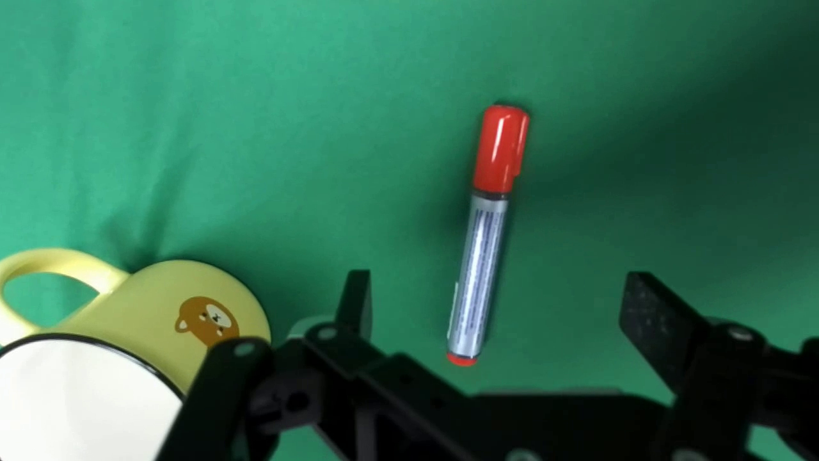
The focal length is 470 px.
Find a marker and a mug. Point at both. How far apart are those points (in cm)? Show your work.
Marker: at (504, 129), depth ≈ 19.6 cm
Mug: at (98, 373), depth ≈ 17.7 cm
Difference across the image ≈ 18.4 cm
Depth difference = 19.6 − 17.7 = 1.9 cm
Straight-line distance = √(difference across the image² + depth difference²) = √(18.4² + 1.9²) = 18.5 cm
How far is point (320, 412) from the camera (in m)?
0.116
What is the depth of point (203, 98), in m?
0.219
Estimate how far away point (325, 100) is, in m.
0.214
